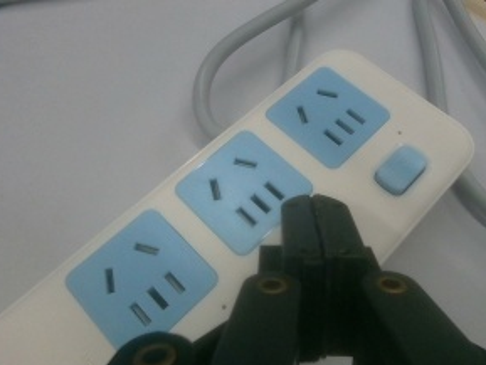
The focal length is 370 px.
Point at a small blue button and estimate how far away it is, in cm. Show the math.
Position in the image: (404, 165)
Opposite edges: (388, 158), (413, 180)
Size in pixels = sqrt((413 - 388)**2 + (180 - 158)**2) = 33 px
Real size ~ 1.1 cm
Depth = focal length * real size / size in pixels = 370 * 1.1 / 33 = 12.3 cm
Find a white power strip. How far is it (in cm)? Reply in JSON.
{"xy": [345, 138], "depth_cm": 12.9}
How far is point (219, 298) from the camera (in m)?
0.107
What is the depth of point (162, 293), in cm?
10.7
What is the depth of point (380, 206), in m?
0.120
